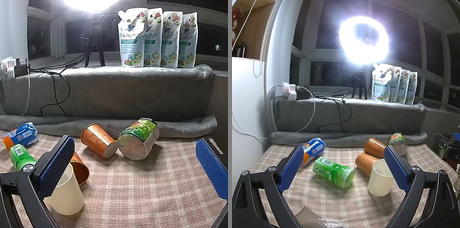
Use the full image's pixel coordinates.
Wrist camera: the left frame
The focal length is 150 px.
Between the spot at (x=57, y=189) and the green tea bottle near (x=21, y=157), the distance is 0.165m.
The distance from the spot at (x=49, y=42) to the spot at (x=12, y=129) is 0.857m.
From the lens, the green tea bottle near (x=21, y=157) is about 0.290m away.
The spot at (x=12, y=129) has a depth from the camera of 0.477m.
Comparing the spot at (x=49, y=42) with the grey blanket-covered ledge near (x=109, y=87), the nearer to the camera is the grey blanket-covered ledge near (x=109, y=87).
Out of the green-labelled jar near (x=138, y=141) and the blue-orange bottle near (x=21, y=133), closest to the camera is the green-labelled jar.
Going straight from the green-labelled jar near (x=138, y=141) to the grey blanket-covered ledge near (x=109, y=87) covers 0.188m.
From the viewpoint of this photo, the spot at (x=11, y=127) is 0.476m away.
